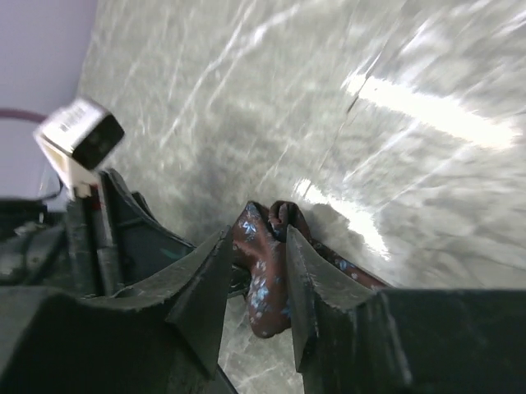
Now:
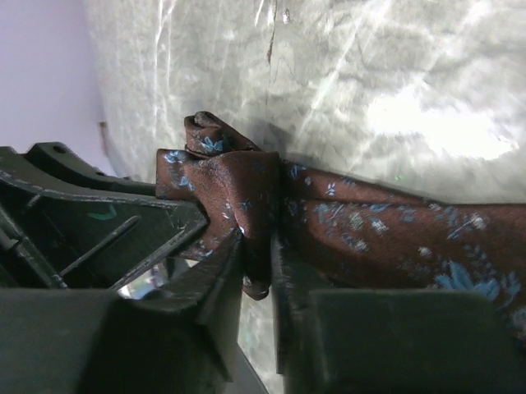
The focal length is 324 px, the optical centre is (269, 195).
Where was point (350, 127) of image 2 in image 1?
[410, 166]
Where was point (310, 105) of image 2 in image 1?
[378, 147]
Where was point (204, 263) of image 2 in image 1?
on the gripper
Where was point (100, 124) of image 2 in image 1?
hidden
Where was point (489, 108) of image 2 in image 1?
[508, 168]
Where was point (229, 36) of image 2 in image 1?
[309, 87]
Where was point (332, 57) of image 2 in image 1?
[407, 122]
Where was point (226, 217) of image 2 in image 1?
moved
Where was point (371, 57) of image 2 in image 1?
[437, 128]
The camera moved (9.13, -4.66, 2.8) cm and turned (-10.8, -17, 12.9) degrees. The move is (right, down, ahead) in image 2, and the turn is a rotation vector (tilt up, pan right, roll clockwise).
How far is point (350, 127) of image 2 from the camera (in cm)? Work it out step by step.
Same point in image 1: (410, 166)
Lens distortion: small
Corrected for the turn = (410, 166) rotated by (10.8, 17, -12.9) degrees = (535, 37)
Disparity in x = 535 - 350 = 185 px
Pixels from centre = 535 - 269 = 266 px
Depth = (focal length × move right - pixels from centre × move ahead) / disparity = (324 × 9.13 - 266 × 2.8) / 185 = (2958.12 - 744.8) / 185 = 2213.32 / 185 = 12.0 cm
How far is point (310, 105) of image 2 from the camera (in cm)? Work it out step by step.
Same point in image 1: (378, 147)
Lens distortion: small
Corrected for the turn = (378, 147) rotated by (10.8, 17, -12.9) degrees = (486, 27)
Disparity in x = 486 - 310 = 176 px
Pixels from centre = 486 - 269 = 217 px
Depth = (focal length × move right - pixels from centre × move ahead) / disparity = (324 × 9.13 - 217 × 2.8) / 176 = (2958.12 - 607.6) / 176 = 2350.52 / 176 = 13.4 cm
